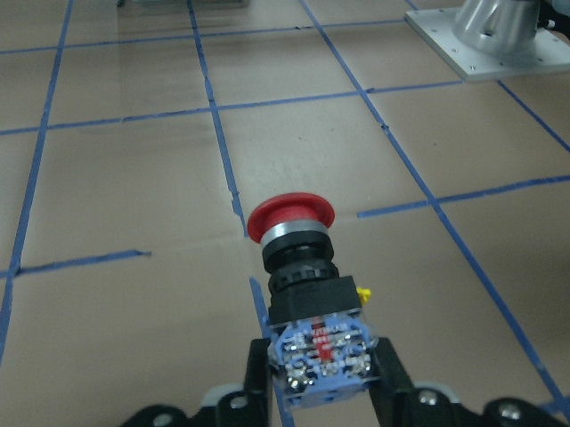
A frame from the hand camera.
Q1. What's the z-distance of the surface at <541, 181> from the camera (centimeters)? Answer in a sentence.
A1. Looking through the camera, the surface at <541, 181> is about 55 centimeters away.

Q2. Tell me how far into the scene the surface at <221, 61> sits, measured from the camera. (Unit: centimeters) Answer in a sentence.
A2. The depth of the surface at <221, 61> is 72 centimeters.

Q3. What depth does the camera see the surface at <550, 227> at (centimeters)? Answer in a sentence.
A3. Along the camera's viewing axis, the surface at <550, 227> is 50 centimeters out.

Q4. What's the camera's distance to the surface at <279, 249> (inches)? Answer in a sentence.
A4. From the viewpoint of this photo, the surface at <279, 249> is 7 inches away.

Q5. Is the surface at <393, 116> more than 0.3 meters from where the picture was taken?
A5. Yep

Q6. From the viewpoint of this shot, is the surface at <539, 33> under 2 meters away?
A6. Yep

